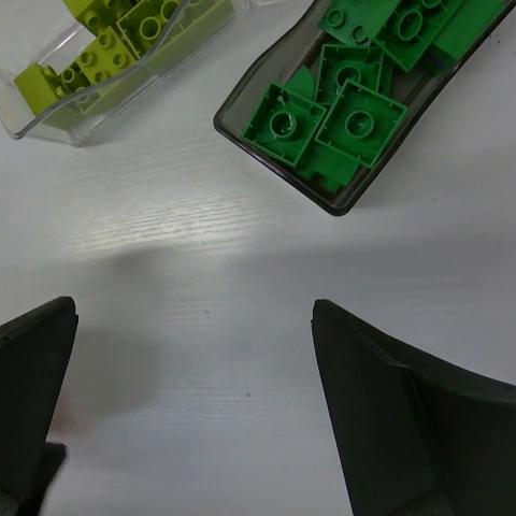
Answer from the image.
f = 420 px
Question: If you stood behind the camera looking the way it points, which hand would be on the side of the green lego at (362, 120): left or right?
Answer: right

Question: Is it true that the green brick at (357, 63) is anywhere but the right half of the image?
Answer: no

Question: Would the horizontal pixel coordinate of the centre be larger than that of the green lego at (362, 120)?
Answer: no

